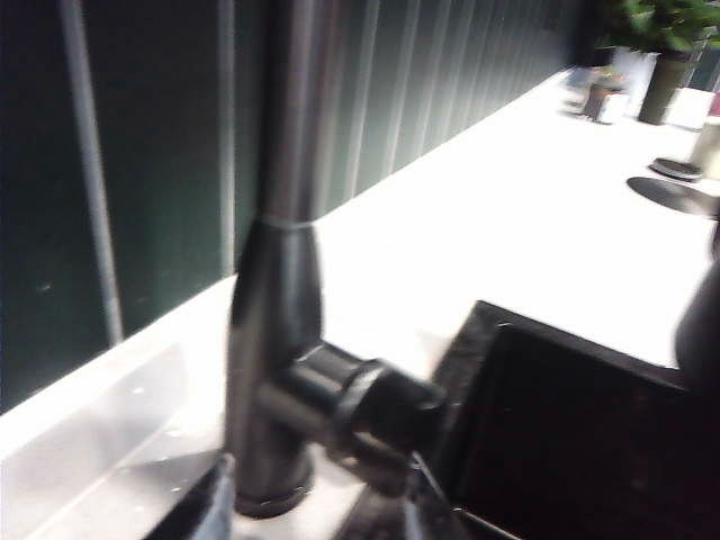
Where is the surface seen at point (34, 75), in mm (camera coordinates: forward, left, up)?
(164, 107, 63)

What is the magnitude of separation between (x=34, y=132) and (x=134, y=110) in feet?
0.14

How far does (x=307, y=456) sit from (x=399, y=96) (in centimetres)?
32.4

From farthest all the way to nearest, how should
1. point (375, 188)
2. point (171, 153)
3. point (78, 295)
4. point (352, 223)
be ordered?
1. point (375, 188)
2. point (352, 223)
3. point (171, 153)
4. point (78, 295)

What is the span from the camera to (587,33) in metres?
1.55

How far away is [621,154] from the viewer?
96.0 centimetres

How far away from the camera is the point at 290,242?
0.18 m

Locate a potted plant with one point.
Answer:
(664,46)

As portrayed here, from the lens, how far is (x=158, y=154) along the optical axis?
0.22 meters

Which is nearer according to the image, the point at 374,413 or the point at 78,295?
the point at 374,413

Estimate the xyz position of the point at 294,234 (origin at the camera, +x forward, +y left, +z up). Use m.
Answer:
(0.178, 0.026, 0.013)

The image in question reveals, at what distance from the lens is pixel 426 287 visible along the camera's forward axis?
0.44 m

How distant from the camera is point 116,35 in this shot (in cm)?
18.7

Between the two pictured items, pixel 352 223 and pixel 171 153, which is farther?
pixel 352 223

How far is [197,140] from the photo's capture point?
24.3cm

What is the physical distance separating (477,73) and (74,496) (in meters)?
0.61

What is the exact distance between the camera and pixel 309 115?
159 mm

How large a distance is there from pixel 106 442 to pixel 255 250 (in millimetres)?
128
